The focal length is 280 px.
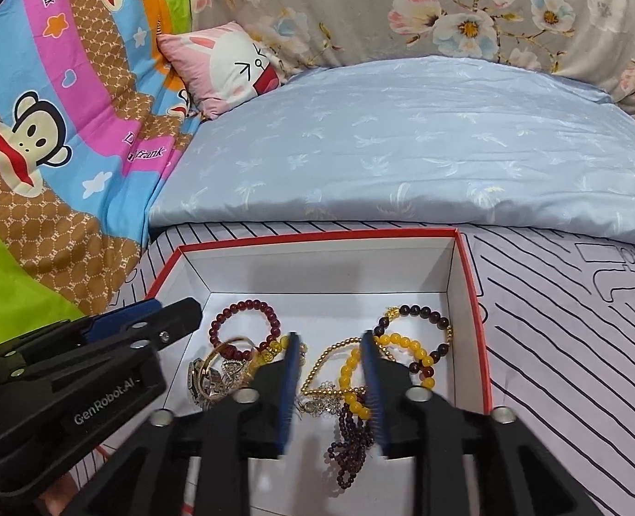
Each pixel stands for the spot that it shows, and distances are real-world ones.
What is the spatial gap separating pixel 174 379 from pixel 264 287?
11.8 cm

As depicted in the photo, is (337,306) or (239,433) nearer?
(239,433)

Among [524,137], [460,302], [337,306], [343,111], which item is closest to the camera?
[460,302]

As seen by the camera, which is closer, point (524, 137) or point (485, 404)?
point (485, 404)

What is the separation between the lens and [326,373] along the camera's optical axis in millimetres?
188

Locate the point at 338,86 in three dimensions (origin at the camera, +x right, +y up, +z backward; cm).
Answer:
(5.1, 46.3, -66.8)

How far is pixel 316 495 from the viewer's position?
0.128 metres

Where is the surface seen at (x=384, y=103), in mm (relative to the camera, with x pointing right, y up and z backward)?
(128, 305, -490)

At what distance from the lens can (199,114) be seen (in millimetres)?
698

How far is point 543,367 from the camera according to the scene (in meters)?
0.142

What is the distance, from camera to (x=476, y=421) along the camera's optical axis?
64 mm

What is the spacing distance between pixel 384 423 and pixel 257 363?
15.0cm

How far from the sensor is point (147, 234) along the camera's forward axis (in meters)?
0.394

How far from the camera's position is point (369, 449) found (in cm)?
14.2

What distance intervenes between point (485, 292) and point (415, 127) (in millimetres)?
284

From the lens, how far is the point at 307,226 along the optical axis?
0.310m

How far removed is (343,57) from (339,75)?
0.150 meters

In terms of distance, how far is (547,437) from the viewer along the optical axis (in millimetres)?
108

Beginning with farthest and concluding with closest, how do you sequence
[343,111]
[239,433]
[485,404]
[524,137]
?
[343,111]
[524,137]
[485,404]
[239,433]

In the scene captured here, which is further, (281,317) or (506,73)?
(506,73)

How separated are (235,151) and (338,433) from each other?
44.4 cm

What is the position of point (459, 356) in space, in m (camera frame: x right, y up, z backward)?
(0.087, -0.060, -0.152)

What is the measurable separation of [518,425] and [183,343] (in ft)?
0.829
